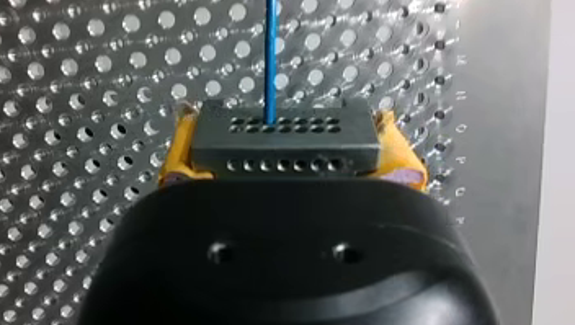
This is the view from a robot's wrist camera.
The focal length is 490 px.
<question>Do you think the connector at column 283, row 138 or the spot at pixel column 517, row 206 is closer to the camera?
A. the spot at pixel column 517, row 206
B. the connector at column 283, row 138</question>
<answer>B.</answer>
<question>does the camera sit more than 20 centimetres from the spot at pixel column 379, row 66
A. No
B. Yes</question>
<answer>B.</answer>
<question>the camera and the spot at pixel column 291, row 72 less than 15 centimetres apart?
A. Yes
B. No</question>
<answer>B.</answer>
